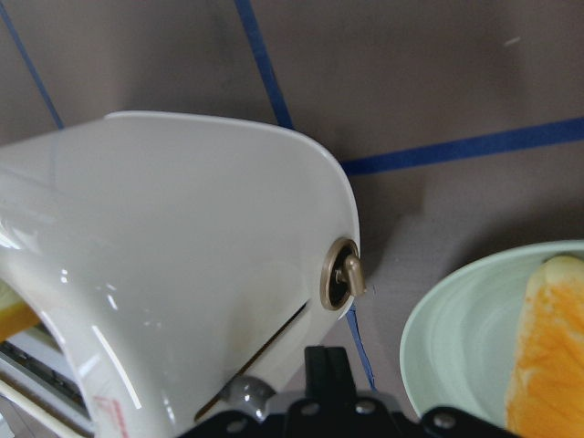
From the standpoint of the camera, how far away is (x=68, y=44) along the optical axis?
33.2 cm

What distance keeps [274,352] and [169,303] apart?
2.24 inches

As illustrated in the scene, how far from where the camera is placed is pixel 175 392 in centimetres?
14.2

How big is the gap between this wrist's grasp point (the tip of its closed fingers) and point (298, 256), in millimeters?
54

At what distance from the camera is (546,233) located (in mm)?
206

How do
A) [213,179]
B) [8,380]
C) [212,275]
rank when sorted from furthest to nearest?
[8,380] → [213,179] → [212,275]

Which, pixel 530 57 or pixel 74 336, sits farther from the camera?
pixel 530 57

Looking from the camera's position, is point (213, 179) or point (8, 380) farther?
point (8, 380)

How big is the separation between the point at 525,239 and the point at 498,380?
0.099 metres

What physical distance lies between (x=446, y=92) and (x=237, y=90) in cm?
12.7

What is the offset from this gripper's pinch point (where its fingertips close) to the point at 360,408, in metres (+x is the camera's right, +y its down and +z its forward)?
(0.006, -0.008, -0.048)

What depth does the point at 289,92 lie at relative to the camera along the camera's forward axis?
0.246 metres

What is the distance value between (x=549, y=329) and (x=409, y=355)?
9.0cm

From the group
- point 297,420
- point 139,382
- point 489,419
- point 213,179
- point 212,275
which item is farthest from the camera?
point 489,419

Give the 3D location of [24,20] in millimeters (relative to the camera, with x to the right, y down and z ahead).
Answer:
(-223, -165, 348)

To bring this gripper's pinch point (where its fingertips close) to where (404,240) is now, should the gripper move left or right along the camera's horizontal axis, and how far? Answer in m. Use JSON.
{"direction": "right", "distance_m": 0.054}

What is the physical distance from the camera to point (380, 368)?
1.024 ft

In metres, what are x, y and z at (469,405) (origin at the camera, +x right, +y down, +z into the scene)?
(0.114, 0.121, 0.275)

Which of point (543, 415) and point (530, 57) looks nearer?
point (530, 57)

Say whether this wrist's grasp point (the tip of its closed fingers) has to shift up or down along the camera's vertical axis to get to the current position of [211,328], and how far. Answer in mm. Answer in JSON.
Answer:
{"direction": "up", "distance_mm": 18}

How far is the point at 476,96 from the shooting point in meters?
0.195

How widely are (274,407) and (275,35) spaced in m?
0.191

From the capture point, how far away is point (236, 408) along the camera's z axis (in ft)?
0.485

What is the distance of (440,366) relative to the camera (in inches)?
10.58

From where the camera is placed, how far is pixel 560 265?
0.191 metres

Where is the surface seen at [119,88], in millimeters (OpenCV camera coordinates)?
(-134, -100, 324)
